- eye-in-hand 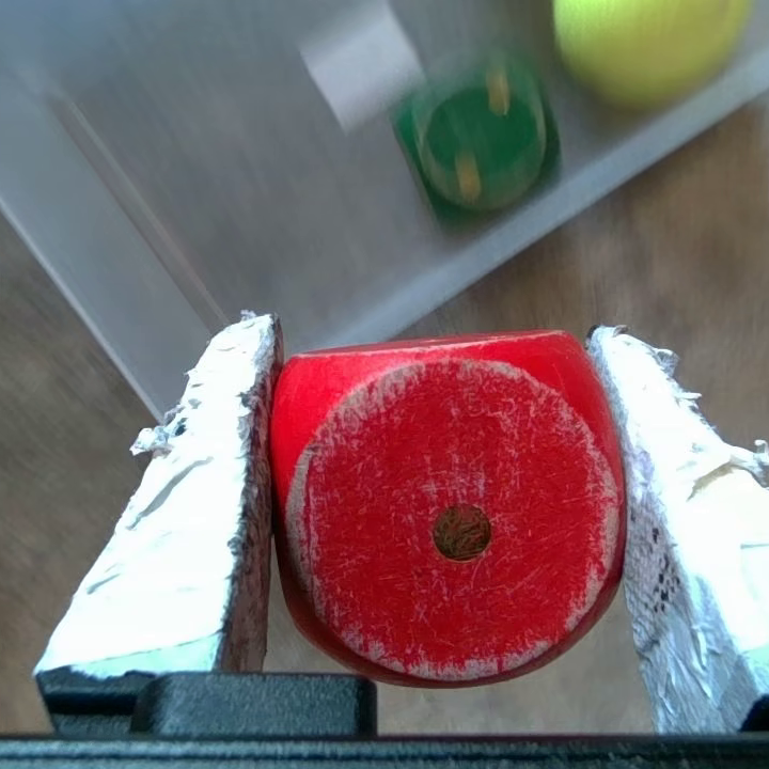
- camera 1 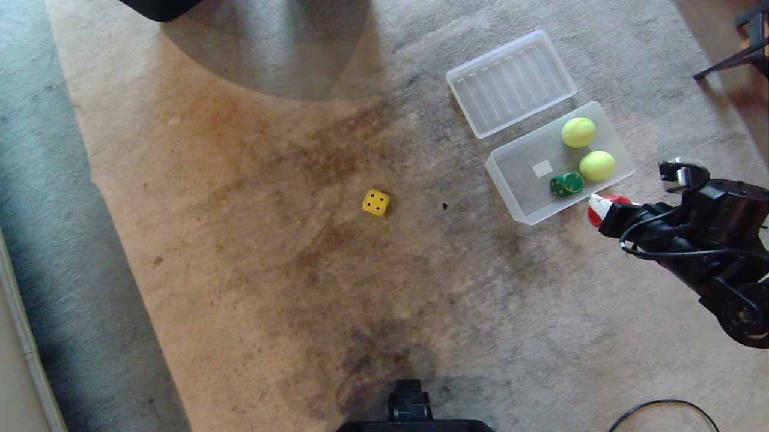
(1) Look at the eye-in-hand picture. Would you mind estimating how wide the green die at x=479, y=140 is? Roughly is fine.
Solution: Just about 5 centimetres.
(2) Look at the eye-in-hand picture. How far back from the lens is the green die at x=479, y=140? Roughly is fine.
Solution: Around 25 centimetres.
